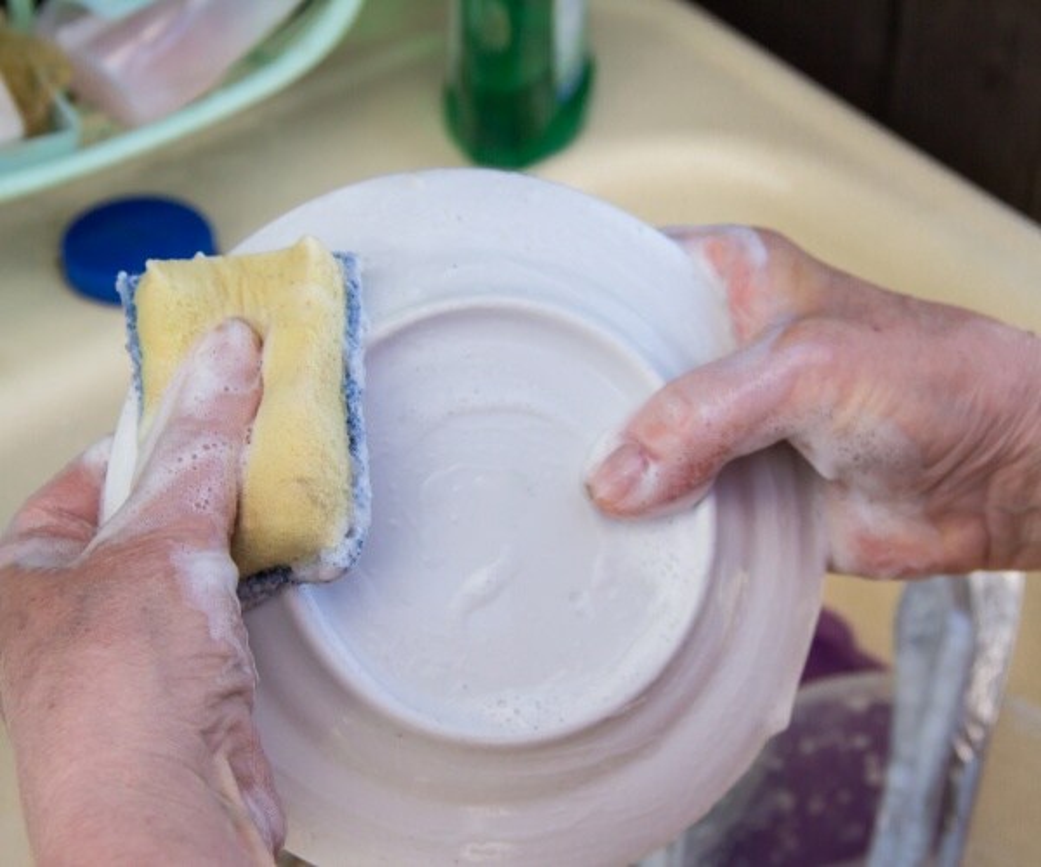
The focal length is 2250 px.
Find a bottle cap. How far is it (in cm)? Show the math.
Location: (129, 241)
Edge pixels: (63, 264), (203, 217)
Apparent size = √((203 − 63)² + (264 − 217)²) = 148 px
Real size ≈ 5.4 cm
Depth = focal length × real size / apparent size = 2250 × 5.4 / 148 = 82.1 cm
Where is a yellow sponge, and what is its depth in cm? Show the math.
Location: (294, 399)
Edge pixels: (224, 257), (339, 573)
Apparent size = √((339 − 224)² + (573 − 257)²) = 336 px
Real size ≈ 8.8 cm
Depth = focal length × real size / apparent size = 2250 × 8.8 / 336 = 58.9 cm
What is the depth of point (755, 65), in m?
0.92
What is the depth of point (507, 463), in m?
0.64
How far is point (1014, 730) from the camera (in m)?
0.84
